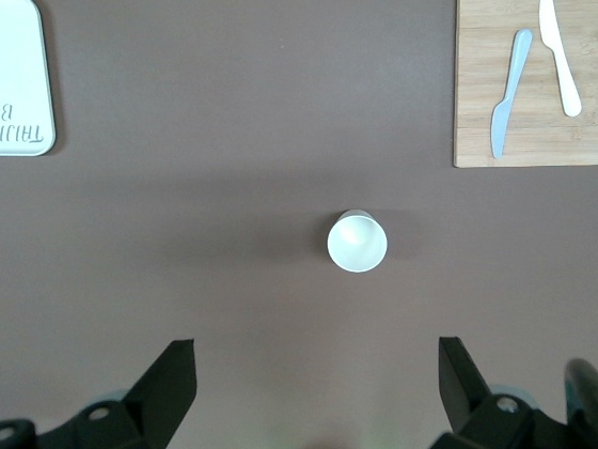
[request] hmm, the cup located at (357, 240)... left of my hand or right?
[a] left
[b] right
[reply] b
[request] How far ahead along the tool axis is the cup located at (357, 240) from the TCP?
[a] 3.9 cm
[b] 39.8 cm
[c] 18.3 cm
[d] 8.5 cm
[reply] b
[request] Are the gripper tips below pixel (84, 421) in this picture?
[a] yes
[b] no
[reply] b
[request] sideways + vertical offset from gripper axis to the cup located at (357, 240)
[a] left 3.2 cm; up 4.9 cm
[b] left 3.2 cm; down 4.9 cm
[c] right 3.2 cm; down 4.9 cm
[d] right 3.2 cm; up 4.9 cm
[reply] c
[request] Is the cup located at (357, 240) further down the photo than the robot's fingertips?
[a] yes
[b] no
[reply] b
